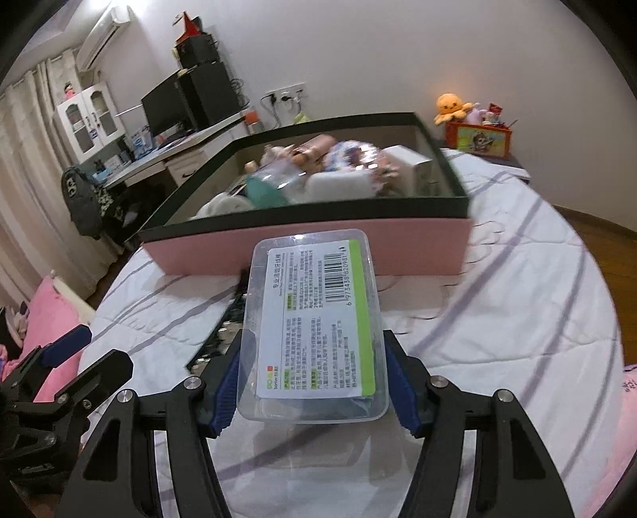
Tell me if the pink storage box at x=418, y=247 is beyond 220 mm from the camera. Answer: no
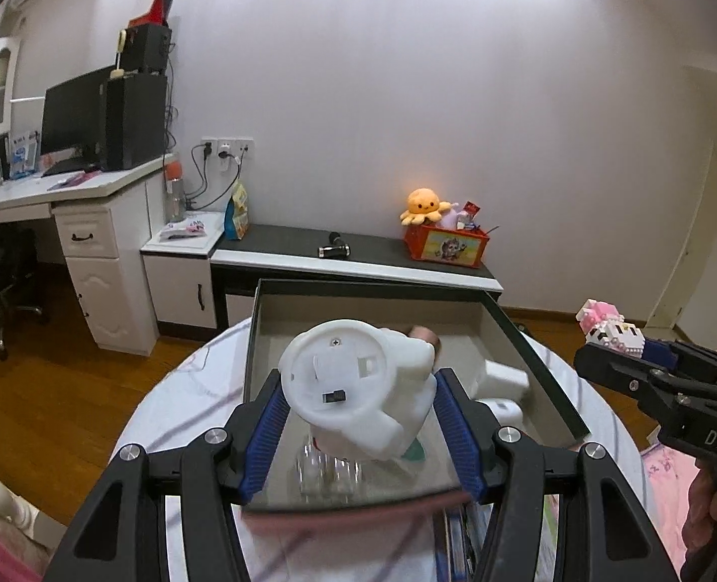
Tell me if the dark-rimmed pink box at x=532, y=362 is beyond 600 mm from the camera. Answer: no
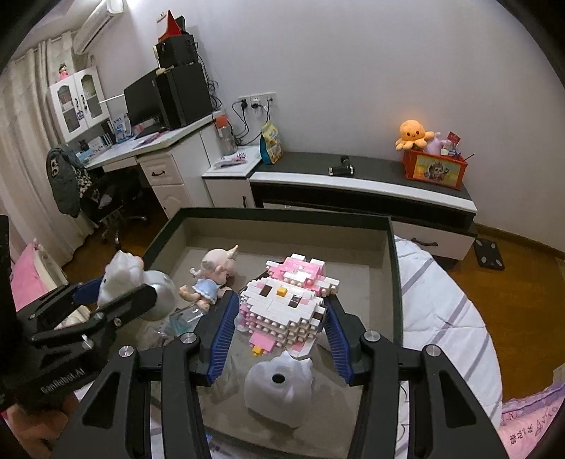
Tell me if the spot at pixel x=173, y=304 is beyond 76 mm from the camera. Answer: yes
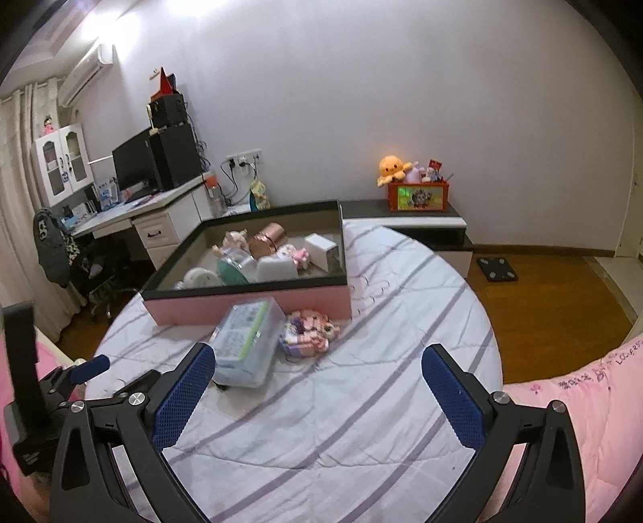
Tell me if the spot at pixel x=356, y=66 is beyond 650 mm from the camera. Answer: yes
